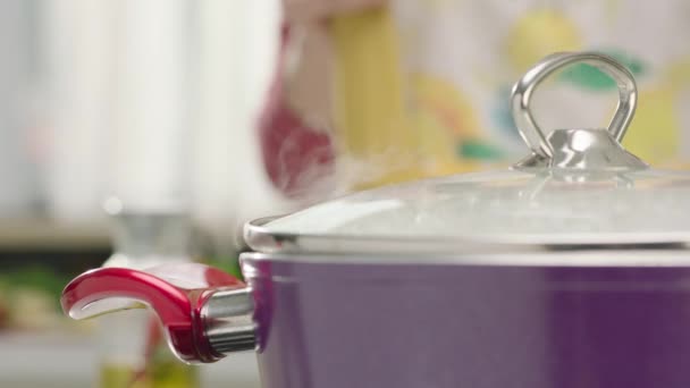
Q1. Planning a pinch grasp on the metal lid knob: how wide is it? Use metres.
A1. 0.07 metres

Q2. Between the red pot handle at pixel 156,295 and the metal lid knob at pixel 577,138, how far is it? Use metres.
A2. 0.20 metres

